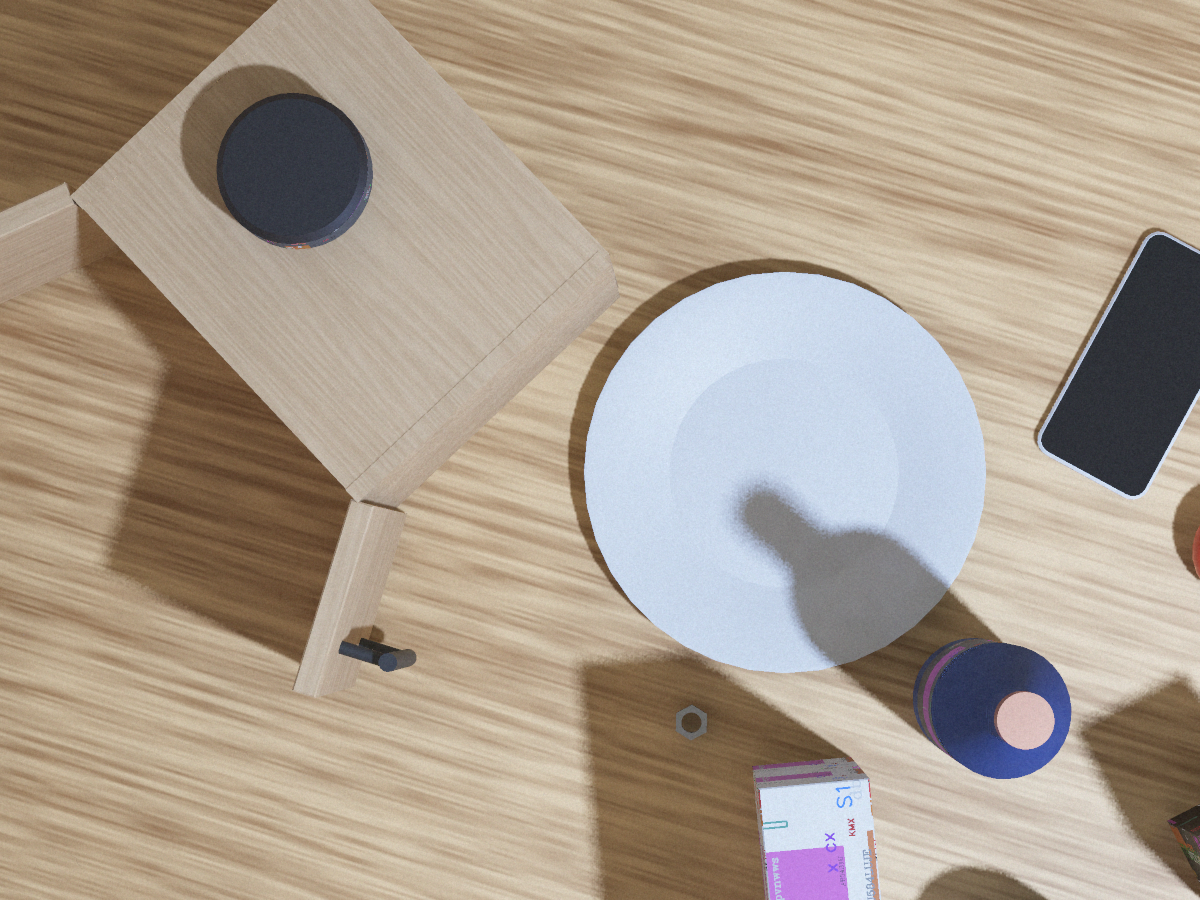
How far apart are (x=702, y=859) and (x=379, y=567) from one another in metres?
0.276

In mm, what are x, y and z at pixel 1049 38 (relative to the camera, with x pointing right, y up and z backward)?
(283, 259, -1880)

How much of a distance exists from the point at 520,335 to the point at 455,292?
1.75 inches

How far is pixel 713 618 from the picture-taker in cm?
185.7

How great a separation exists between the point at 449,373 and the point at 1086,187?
0.449m

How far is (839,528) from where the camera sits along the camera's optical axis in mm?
1866

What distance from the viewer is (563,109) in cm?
188.8

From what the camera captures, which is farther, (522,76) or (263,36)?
(522,76)

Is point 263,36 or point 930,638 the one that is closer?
point 263,36

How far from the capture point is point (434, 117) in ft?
5.566

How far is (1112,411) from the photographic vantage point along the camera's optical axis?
6.100 feet

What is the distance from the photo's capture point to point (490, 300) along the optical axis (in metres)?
1.691

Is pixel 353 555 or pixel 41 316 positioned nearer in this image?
pixel 353 555

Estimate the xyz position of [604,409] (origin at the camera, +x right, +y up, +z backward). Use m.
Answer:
(0.003, 0.025, -1.859)

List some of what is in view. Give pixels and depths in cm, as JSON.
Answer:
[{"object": "phone", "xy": [1133, 374], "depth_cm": 186.0}, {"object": "nut", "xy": [683, 730], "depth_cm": 185.8}]

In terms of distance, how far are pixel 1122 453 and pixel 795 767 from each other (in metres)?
0.285

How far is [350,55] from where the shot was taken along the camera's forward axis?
1700 mm

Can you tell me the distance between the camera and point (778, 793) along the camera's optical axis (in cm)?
165.8
